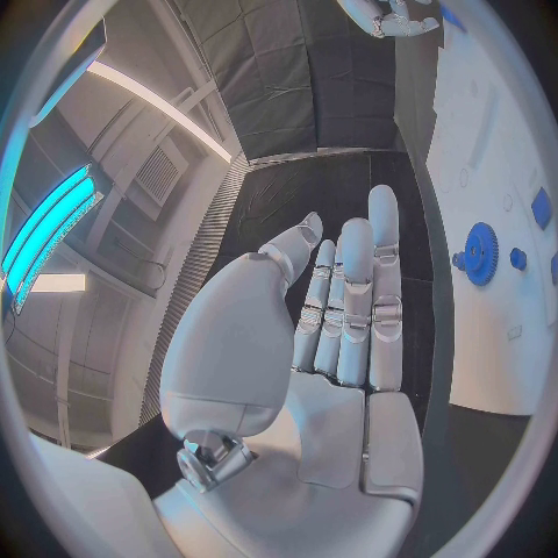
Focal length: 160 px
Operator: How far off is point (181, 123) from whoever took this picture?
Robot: 98.2 cm.
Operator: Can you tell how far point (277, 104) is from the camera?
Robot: 84.2 cm.
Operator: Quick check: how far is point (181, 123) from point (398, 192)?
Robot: 174.0 cm.
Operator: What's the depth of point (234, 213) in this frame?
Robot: 113.1 cm.
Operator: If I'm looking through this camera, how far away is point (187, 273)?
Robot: 107.4 cm.
